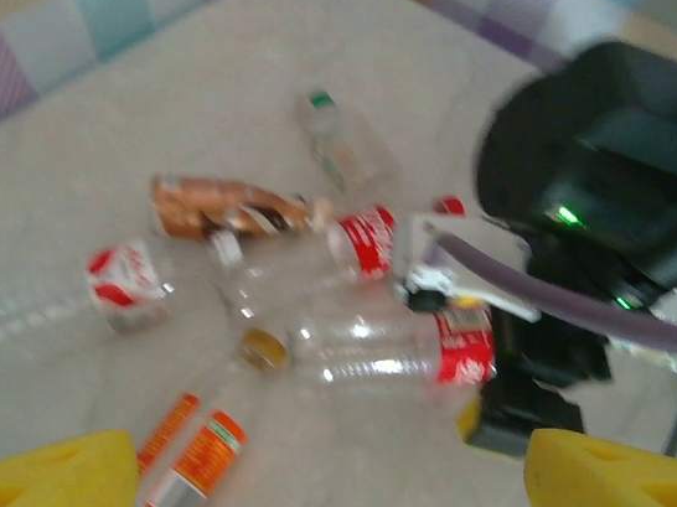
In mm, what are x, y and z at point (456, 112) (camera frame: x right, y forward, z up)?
(143, 598, 170)

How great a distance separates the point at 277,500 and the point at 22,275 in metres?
0.299

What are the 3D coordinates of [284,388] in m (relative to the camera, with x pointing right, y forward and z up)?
(-0.045, 0.402, -0.113)

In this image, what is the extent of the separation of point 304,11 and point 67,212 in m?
0.412

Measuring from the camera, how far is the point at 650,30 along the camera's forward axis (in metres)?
0.616

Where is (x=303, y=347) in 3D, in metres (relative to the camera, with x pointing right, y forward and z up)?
(-0.031, 0.423, -0.083)

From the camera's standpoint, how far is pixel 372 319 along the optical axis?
0.443m

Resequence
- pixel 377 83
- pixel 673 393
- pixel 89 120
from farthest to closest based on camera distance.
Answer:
pixel 377 83
pixel 89 120
pixel 673 393

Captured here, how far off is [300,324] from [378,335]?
7.1 centimetres

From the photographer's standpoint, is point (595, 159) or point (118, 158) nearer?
point (595, 159)

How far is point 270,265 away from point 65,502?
395 mm

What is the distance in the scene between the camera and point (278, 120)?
557mm

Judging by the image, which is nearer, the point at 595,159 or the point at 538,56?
the point at 595,159

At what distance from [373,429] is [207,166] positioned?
1.026ft

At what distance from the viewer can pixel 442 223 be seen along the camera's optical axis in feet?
0.909

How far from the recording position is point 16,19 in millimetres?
498

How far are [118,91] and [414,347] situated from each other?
0.438 metres

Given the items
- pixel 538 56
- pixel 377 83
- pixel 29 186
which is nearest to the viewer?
pixel 29 186

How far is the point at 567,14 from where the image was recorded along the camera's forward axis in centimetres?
66.3

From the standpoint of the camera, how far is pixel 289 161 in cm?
52.9

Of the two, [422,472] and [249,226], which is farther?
[249,226]

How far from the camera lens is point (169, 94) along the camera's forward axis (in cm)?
56.2

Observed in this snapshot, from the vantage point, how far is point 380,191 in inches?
19.30
